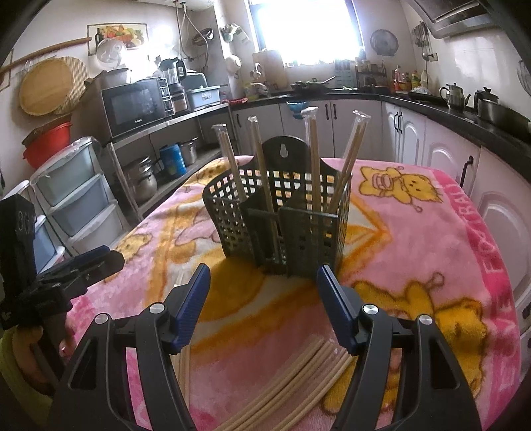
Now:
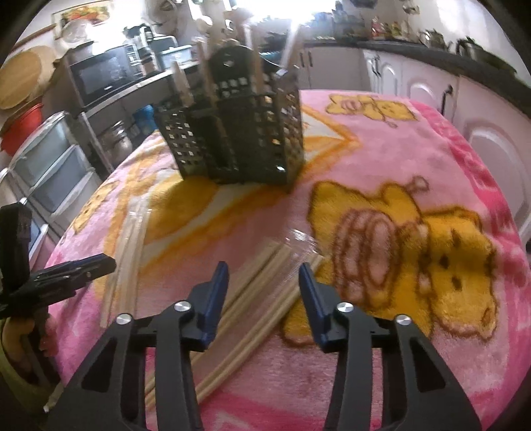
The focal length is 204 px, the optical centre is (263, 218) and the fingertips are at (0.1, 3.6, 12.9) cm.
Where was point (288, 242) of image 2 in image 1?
[330, 339]
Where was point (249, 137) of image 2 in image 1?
[303, 243]
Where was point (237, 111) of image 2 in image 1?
[297, 222]
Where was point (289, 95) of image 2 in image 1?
[345, 202]
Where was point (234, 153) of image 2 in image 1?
[285, 252]
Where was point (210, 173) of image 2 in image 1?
[257, 262]
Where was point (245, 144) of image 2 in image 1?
[298, 247]
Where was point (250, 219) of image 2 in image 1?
[296, 314]
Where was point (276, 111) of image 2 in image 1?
[335, 228]
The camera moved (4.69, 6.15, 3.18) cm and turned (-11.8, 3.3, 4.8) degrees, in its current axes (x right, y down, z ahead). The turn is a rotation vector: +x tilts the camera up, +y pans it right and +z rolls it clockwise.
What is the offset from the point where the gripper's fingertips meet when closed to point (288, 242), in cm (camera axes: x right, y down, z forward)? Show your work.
In image 1: (330, 339)
Lens distortion: too large to triangulate
Estimated depth ≈ 17.4 cm
Right of the camera = (x - centre x) * depth / focal length = (288 - 263) * 17.4 / 204 = 2.1 cm
Down from the camera = (y - centre y) * depth / focal length = (242 - 218) * 17.4 / 204 = 2.0 cm
From the fingertips = (right, down, depth) - fingertips = (2.1, 2.0, 17.4) - (0.1, 3.6, 12.9) = (2.0, -1.6, 4.5) cm
Would the fingertips close on that exact spot? no
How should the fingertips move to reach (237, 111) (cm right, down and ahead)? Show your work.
In image 1: (297, 222)
Lens distortion: too large to triangulate
Estimated depth ≈ 17.5 cm
Right of the camera ≈ -2.5 cm
Down from the camera ≈ -10.2 cm
From the fingertips = (right, down, depth) - fingertips = (-2.5, -10.2, 17.5) - (0.1, 3.6, 12.9) = (-2.6, -13.8, 4.6) cm
Would the fingertips close on that exact spot? no
